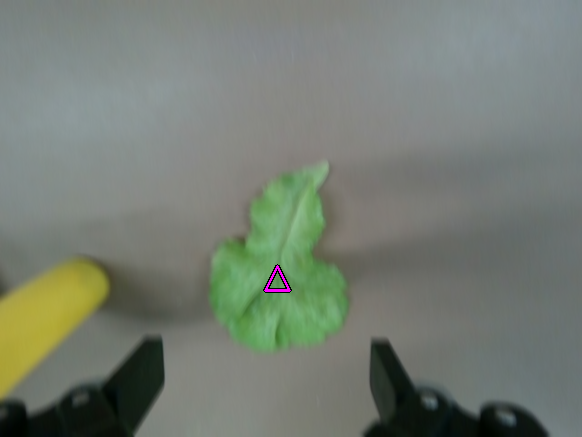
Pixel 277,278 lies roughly 128 millimetres from the fingertips.
